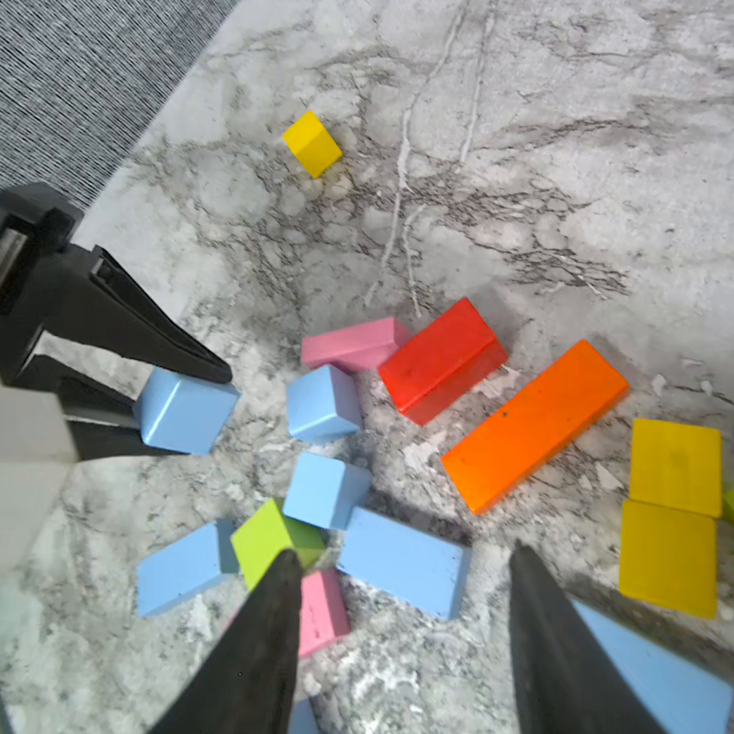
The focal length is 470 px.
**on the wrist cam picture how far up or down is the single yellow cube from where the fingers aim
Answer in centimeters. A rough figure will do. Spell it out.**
three centimetres up

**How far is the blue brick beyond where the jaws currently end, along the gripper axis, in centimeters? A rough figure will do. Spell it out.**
nine centimetres

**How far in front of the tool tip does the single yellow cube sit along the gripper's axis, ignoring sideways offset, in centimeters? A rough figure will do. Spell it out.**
thirty-two centimetres

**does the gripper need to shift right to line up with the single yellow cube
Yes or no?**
no

